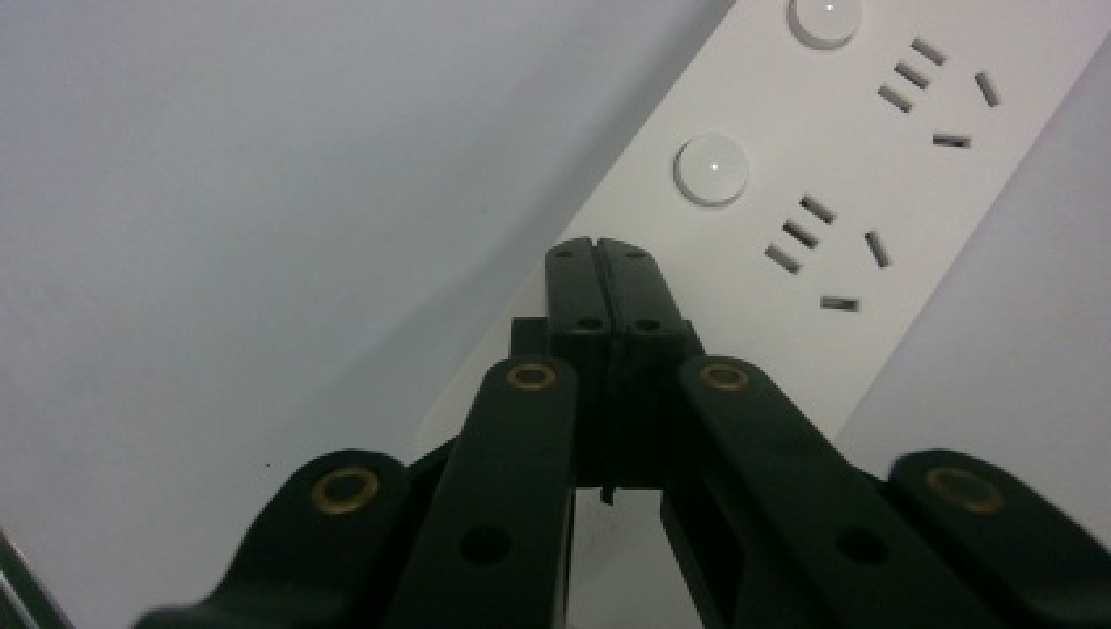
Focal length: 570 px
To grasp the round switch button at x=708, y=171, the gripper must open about 15 mm.
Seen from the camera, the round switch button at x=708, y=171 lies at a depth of 115 mm.
